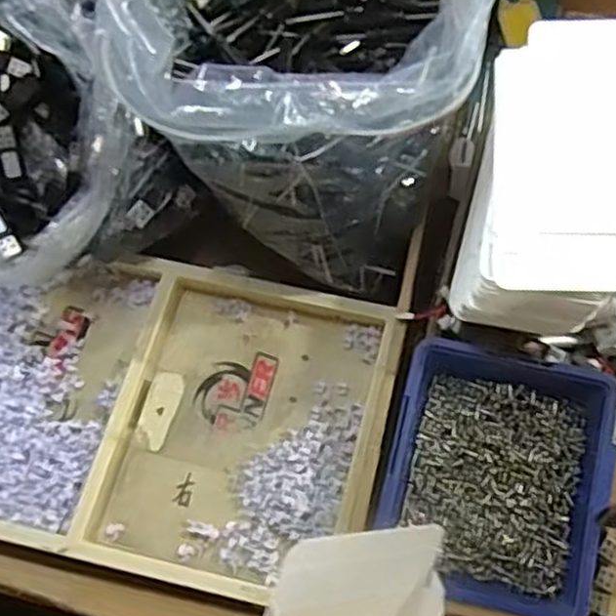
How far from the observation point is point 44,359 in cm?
53.4

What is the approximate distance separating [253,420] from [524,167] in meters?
0.241

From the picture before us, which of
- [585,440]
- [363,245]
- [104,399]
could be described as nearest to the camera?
[585,440]

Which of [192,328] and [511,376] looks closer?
[511,376]

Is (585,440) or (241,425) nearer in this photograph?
(585,440)

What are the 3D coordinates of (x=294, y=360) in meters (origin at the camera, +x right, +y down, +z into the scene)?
(-0.008, 0.036, 0.511)

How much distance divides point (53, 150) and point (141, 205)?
0.095 metres

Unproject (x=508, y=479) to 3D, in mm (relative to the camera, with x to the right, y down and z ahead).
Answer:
(121, 104, 438)

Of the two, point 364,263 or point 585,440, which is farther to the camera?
point 364,263

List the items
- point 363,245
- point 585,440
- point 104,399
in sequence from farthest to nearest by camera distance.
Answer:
point 104,399 → point 363,245 → point 585,440

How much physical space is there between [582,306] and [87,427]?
0.328 metres

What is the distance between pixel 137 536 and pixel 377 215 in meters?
0.252

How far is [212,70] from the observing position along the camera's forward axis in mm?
383

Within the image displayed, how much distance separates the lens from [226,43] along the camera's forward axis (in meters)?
0.459

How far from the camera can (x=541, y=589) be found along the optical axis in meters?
0.409

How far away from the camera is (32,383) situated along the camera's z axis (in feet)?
1.732

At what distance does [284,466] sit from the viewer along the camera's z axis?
48.1 cm

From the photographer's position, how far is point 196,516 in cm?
48.5

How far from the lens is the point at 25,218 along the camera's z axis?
21.43 inches

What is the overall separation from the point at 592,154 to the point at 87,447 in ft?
1.196

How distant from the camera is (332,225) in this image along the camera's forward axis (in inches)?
17.41

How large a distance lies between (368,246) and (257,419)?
0.449 feet

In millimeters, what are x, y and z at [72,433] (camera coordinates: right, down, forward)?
(-152, 82, 511)
